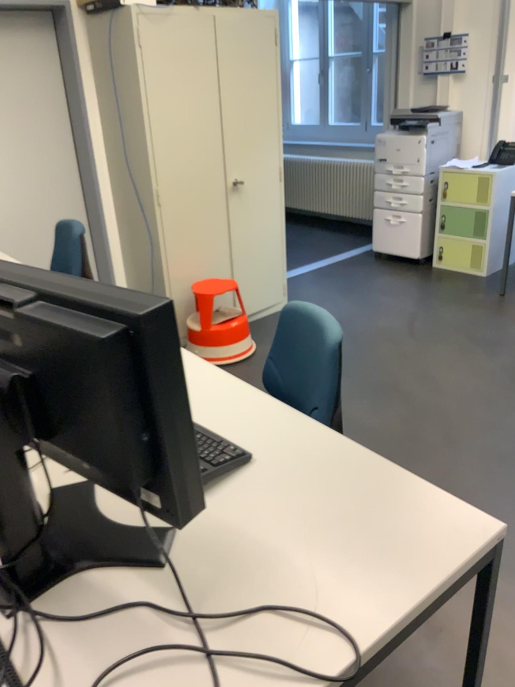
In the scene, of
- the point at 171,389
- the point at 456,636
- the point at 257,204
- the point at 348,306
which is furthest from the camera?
the point at 348,306

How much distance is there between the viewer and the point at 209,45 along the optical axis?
3195 millimetres

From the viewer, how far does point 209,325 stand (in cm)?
342

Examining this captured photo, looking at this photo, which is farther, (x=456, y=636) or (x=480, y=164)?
(x=480, y=164)

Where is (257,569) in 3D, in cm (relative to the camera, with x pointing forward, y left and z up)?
(100, 0, -40)

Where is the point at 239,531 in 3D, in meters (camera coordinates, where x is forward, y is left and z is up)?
(1.08, 0.03, -0.37)

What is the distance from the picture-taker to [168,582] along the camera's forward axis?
0.98 metres

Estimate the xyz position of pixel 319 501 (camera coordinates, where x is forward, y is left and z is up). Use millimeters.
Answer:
(1146, -125, -329)

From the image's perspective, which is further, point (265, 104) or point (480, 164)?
point (480, 164)

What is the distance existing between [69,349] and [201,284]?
2.63 meters

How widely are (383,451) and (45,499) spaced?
165cm

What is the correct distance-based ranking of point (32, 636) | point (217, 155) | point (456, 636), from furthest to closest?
point (217, 155), point (456, 636), point (32, 636)

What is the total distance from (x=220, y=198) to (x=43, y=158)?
42.9 inches

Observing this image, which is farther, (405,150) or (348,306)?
(405,150)

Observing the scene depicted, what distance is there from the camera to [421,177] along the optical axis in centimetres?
464

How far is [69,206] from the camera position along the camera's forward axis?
3.69 meters

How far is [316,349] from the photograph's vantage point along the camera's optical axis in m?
1.63

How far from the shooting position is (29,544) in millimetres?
977

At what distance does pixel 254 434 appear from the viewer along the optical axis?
4.50 ft

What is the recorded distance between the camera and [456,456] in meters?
2.45

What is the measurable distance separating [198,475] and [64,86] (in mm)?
3162

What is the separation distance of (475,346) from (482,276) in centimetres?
129

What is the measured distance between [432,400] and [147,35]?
7.71 ft
